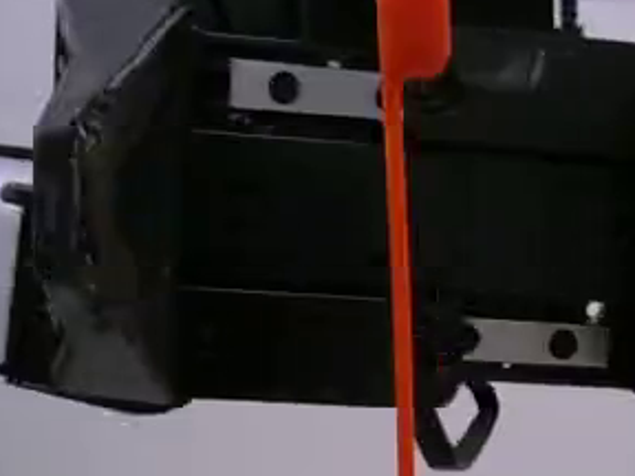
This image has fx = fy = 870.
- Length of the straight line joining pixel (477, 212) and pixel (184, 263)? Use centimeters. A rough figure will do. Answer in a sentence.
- The real-world distance between pixel (477, 212) and pixel (184, 263) is approximately 6 cm.
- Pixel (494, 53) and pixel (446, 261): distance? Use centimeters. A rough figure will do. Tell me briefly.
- Straight-line distance, pixel (494, 53) to pixel (446, 261): 4 cm.
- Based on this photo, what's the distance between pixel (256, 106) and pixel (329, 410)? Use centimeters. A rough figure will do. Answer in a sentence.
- Between pixel (256, 106) and pixel (329, 410), the distance is 70 cm.
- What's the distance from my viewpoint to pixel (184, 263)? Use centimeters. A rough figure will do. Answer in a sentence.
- Pixel (184, 263) has a depth from the camera of 16 cm.
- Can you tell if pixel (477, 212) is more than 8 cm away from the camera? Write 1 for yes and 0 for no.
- 1
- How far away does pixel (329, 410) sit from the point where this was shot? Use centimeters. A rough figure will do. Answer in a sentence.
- Pixel (329, 410) has a depth from the camera of 84 cm.
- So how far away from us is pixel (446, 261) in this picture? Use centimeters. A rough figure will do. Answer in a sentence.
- As far as I can tell, pixel (446, 261) is 17 cm from the camera.
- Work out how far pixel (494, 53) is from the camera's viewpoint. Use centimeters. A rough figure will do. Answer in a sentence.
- The range from the camera to pixel (494, 53) is 16 cm.
